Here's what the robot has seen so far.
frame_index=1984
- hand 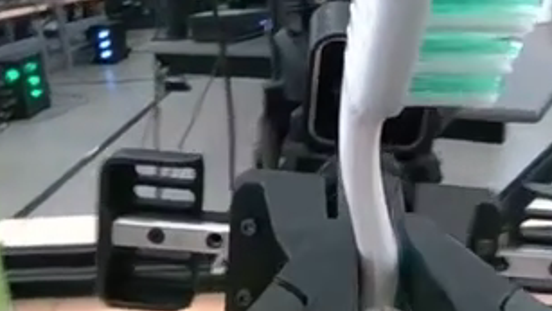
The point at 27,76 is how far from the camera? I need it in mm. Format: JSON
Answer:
{"result_mm": 4483}
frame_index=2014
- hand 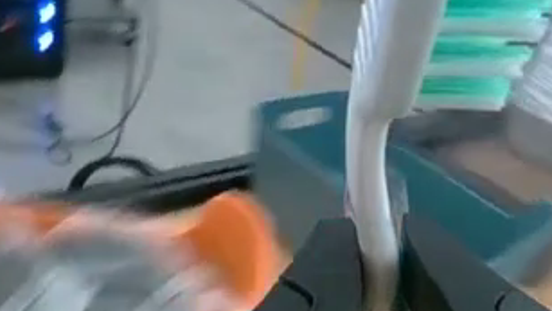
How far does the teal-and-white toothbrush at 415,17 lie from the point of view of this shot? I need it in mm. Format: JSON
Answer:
{"result_mm": 71}
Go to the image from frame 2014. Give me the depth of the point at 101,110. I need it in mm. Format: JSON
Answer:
{"result_mm": 2300}
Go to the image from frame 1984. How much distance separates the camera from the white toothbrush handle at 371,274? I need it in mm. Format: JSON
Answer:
{"result_mm": 79}
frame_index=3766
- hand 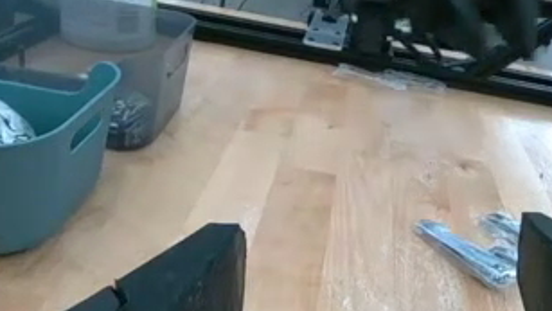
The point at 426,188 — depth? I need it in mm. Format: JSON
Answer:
{"result_mm": 476}
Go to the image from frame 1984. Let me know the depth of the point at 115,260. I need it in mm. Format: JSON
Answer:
{"result_mm": 221}
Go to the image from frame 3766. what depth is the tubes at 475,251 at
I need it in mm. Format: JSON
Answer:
{"result_mm": 385}
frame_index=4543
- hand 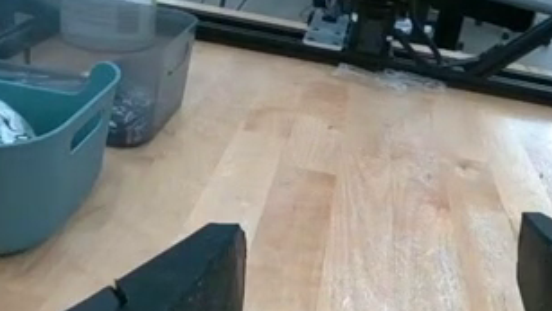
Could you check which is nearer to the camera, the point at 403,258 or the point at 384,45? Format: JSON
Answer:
{"result": "point at 403,258"}
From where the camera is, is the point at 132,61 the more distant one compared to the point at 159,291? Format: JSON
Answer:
{"result": true}
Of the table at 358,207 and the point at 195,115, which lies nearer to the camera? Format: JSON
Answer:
{"result": "table at 358,207"}
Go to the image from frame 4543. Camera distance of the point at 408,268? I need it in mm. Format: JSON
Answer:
{"result_mm": 376}
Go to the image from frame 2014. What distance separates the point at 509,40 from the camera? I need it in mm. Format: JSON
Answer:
{"result_mm": 82}
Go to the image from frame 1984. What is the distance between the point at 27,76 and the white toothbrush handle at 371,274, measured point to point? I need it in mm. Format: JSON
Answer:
{"result_mm": 4816}
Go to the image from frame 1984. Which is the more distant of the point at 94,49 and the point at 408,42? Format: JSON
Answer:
{"result": "point at 94,49"}
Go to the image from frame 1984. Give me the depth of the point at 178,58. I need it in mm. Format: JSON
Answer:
{"result_mm": 1158}
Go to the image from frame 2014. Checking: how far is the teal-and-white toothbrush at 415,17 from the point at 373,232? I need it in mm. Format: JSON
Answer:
{"result_mm": 35}
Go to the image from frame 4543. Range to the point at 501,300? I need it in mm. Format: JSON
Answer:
{"result_mm": 356}
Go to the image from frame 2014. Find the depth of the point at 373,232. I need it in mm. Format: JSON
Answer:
{"result_mm": 90}
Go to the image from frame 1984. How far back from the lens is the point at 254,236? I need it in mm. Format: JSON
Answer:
{"result_mm": 193}
